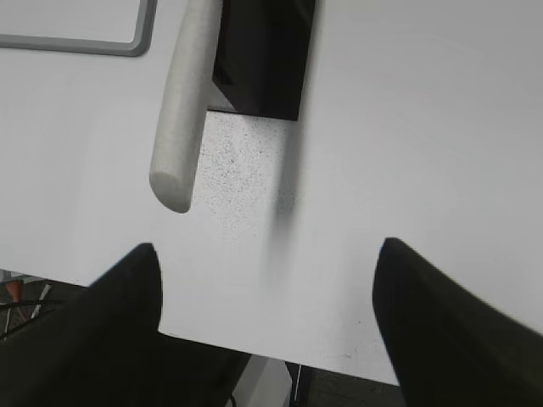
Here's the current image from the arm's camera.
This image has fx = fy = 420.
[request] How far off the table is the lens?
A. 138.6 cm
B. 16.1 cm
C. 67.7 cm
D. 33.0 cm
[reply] D
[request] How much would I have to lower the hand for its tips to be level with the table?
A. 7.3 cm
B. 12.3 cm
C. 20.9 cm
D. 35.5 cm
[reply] C
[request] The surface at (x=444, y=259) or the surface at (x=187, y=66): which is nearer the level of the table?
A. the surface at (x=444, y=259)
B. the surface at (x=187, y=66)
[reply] A
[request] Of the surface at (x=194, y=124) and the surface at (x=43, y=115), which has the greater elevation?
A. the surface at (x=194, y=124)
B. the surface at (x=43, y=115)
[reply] A
